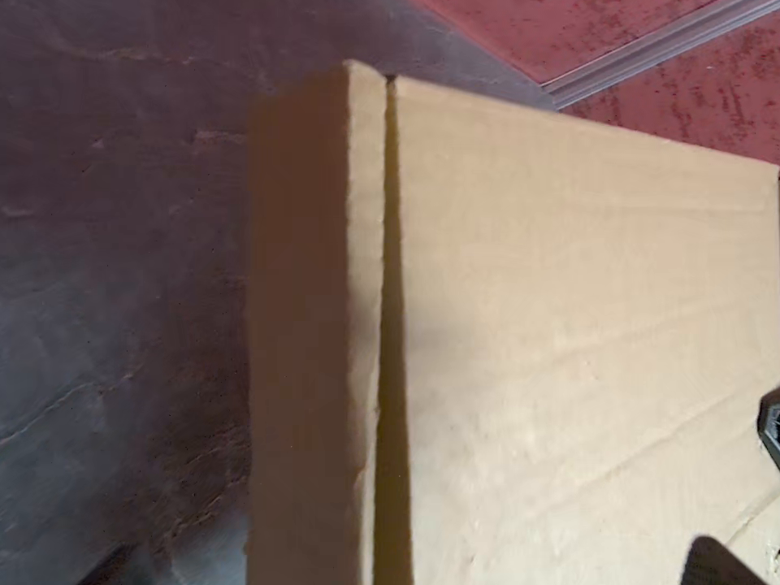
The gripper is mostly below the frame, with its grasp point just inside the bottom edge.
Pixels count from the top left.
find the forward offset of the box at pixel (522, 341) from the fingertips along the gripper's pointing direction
Roughly 42 millimetres.
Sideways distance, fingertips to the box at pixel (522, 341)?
About 24 millimetres to the right, I think.
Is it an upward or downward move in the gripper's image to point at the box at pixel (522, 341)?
I'd say up.
